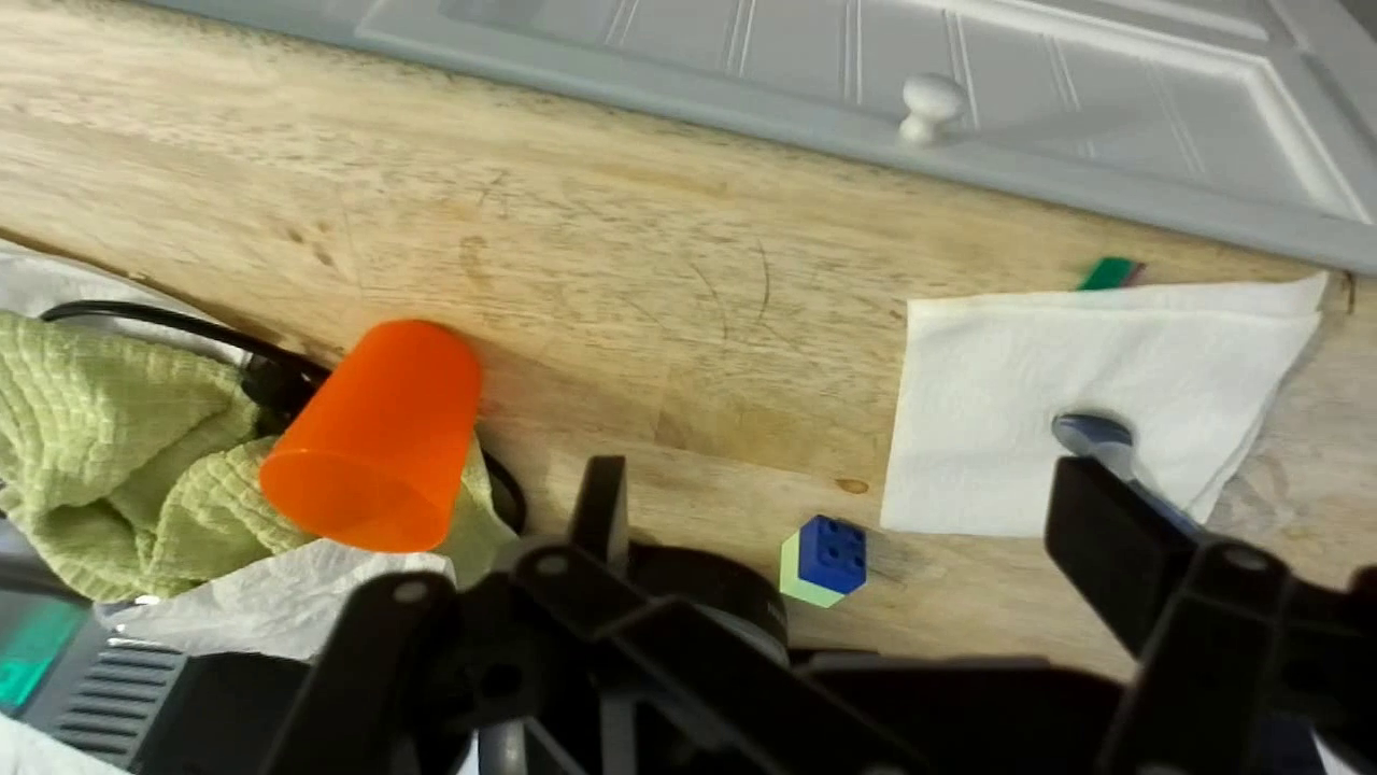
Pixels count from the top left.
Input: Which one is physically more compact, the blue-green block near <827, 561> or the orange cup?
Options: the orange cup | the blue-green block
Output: the blue-green block
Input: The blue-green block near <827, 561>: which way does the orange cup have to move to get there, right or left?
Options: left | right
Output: right
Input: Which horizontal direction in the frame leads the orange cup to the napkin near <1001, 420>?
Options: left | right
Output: right
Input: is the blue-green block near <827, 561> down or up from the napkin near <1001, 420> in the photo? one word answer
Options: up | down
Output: down
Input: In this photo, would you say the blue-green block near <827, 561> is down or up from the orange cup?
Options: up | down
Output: down
